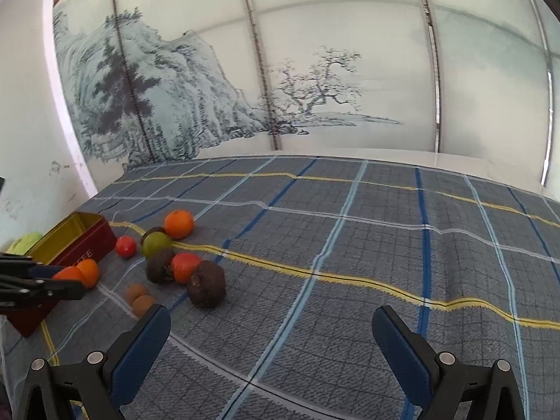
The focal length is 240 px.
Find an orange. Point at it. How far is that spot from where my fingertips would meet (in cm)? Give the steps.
Where the fingertips would meet: pixel (271, 301), depth ≈ 12.9 cm
Orange: pixel (179, 222), depth ≈ 29.7 cm
Forward = object depth - fingertip depth = 29.7 - 12.9 = 16.8 cm
Right of the fingertips ≈ -11.8 cm
Down from the fingertips ≈ -5.4 cm
Total distance = √(forward² + right² + down²) = √(16.8² + (-11.8)² + (-5.4)²) = 21.2 cm
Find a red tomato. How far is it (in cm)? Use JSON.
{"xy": [125, 245], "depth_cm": 28.3}
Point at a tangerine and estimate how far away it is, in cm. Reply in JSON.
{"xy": [183, 263], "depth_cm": 22.2}
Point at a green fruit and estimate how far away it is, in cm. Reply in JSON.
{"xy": [155, 241], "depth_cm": 25.7}
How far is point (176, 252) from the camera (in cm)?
28.7
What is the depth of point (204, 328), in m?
0.187
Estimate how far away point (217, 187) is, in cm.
44.4
